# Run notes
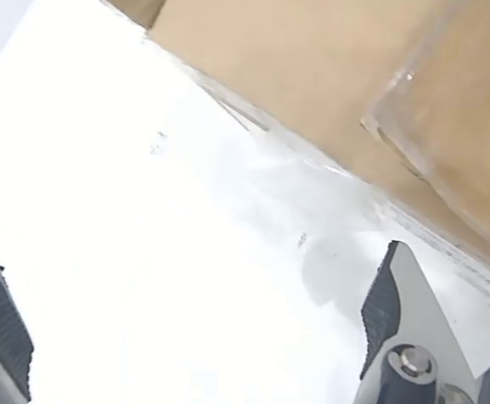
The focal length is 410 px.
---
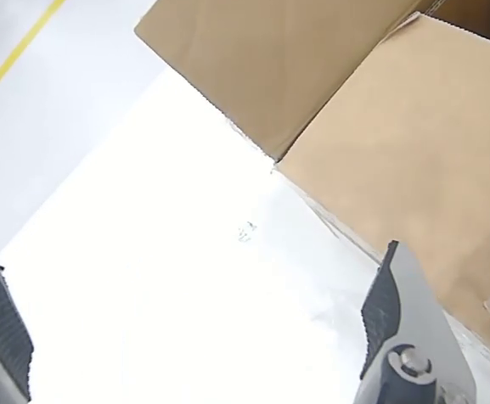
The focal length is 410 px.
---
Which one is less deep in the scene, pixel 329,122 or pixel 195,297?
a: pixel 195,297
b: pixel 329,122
b
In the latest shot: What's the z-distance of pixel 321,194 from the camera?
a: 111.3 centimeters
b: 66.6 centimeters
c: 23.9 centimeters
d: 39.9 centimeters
c
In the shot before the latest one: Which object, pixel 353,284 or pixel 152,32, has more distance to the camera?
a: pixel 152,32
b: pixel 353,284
b
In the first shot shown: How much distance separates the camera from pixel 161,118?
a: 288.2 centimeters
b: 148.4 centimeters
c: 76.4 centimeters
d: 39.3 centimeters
d
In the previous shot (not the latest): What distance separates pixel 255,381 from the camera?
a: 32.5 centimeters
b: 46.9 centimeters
a
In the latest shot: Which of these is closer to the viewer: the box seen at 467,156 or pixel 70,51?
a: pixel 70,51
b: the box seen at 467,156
b
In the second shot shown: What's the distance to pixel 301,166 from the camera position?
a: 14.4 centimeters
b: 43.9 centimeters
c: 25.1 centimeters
c
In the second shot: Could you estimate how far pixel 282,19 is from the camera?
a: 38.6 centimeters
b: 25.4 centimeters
b
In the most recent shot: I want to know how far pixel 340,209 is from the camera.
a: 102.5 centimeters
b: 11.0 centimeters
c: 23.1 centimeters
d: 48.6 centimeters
c
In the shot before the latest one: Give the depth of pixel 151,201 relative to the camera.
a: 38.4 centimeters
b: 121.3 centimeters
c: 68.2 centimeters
a
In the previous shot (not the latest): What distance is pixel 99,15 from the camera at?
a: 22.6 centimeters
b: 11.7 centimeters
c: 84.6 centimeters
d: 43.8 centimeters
d
